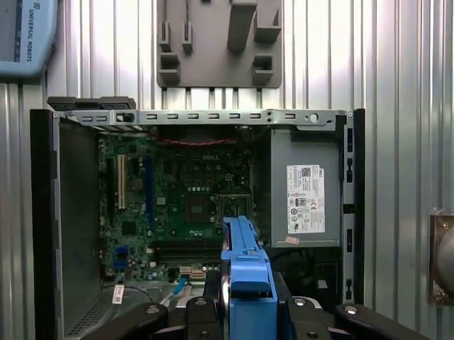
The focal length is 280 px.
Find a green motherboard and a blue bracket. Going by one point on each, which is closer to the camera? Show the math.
Green motherboard: pixel (169, 194), depth ~ 45.4 cm
Blue bracket: pixel (252, 315), depth ~ 11.7 cm
Depths: 11.7 < 45.4
Answer: blue bracket
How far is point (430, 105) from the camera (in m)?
0.485
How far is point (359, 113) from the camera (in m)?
0.305
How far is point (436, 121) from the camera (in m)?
0.486
